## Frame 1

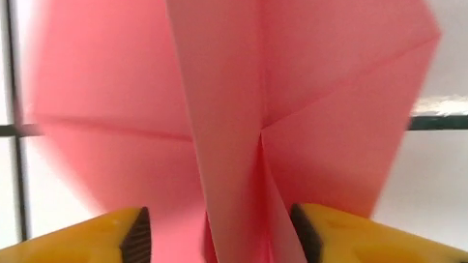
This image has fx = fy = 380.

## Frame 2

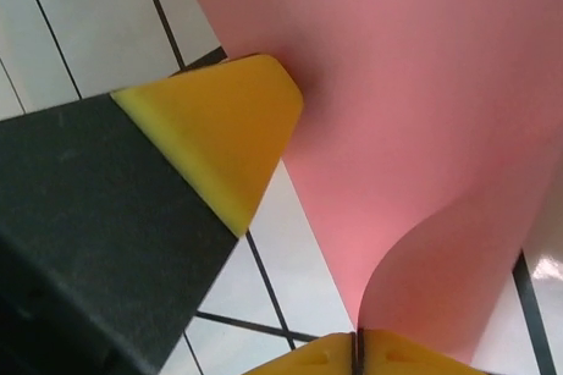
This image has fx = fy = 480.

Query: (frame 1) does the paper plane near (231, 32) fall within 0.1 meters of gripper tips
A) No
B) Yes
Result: B) Yes
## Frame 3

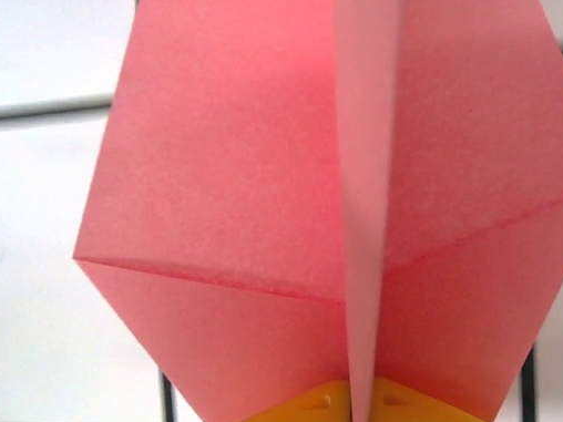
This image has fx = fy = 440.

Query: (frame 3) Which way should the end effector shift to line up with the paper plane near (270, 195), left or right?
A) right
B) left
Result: B) left
